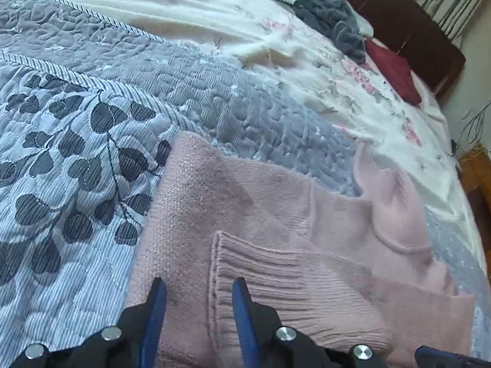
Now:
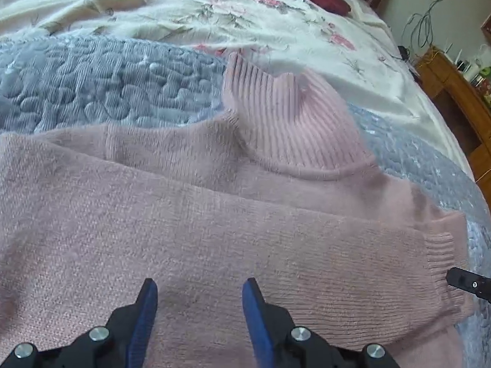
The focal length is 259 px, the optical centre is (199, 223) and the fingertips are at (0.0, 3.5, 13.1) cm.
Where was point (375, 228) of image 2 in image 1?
[421, 292]
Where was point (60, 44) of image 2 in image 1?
[263, 87]
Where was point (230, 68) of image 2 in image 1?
[359, 154]
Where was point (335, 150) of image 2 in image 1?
[410, 234]
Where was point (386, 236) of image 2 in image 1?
[425, 300]
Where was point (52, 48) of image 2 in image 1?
[259, 88]
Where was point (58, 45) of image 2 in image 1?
[262, 88]
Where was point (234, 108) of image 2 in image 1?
[366, 190]
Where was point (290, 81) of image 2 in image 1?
[389, 174]
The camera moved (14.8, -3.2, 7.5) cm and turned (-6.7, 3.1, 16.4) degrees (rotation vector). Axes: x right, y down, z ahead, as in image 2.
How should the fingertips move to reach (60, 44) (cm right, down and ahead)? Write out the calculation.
Same point in image 1: (263, 87)
Lens distortion: too large to triangulate
Estimated depth ≈ 18.7 cm
Right of the camera ≈ -14.1 cm
Down from the camera ≈ -18.2 cm
Offset = (right, down, depth) − fingertips = (-14.1, -18.2, 18.7) − (0.0, 3.5, 13.1) = (-14.1, -21.7, 5.6) cm
If I closed now, would that point be between the fingertips? no
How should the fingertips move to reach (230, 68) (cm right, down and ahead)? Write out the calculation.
Same point in image 1: (359, 154)
Lens distortion: too large to triangulate
Estimated depth ≈ 25.2 cm
Right of the camera ≈ 3.5 cm
Down from the camera ≈ -17.5 cm
Offset = (right, down, depth) − fingertips = (3.5, -17.5, 25.2) − (0.0, 3.5, 13.1) = (3.5, -21.0, 12.1) cm
If I closed now, would that point be between the fingertips? no
